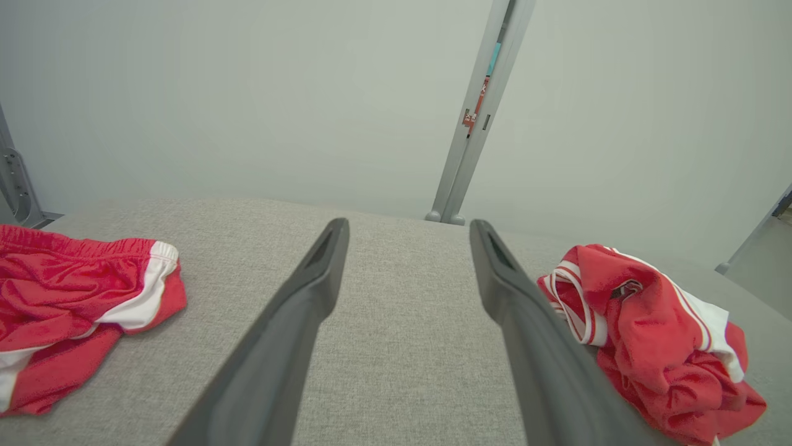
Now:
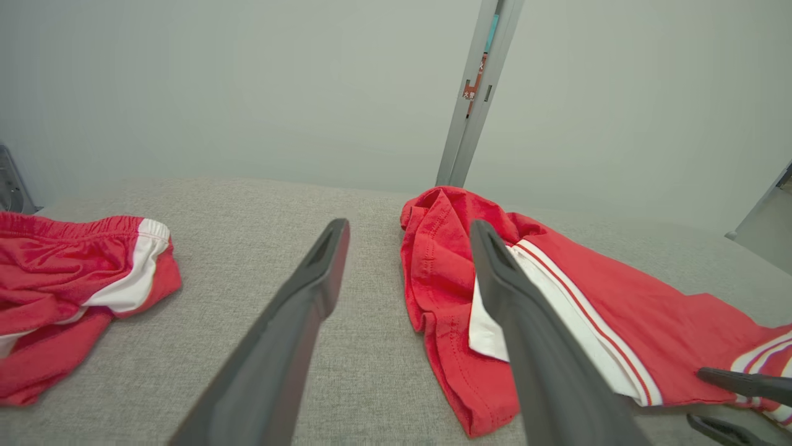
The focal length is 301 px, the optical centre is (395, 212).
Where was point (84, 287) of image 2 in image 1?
[98, 305]
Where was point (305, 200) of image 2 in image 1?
[306, 222]
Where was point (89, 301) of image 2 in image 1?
[102, 318]
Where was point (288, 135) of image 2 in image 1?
[292, 153]
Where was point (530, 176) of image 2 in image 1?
[526, 202]
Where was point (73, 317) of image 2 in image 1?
[87, 332]
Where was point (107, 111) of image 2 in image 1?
[120, 123]
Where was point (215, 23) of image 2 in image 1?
[228, 46]
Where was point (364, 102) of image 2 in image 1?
[367, 125]
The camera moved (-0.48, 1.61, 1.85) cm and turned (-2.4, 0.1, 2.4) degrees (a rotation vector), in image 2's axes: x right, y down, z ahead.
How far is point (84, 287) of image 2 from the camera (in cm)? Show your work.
In image 1: (98, 305)
Lens distortion: too large to triangulate
Depth by eye ≈ 17.7 cm
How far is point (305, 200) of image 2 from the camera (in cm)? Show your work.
In image 1: (306, 222)
Lens distortion: small
With the camera's turn undone = (306, 222) rotated by (2.4, -0.1, -2.4) degrees = (306, 213)
Shift in y = 213 − 200 = 13 px
Pixels from centre = 213 − 212 = 1 px
Depth = (focal length × move down − pixels from centre × move ahead) / shift = (301 × 1.61 − 1 × 1.85) / 13 = (484.61 − 1.85) / 13 = 482.76 / 13 = 37.1 cm
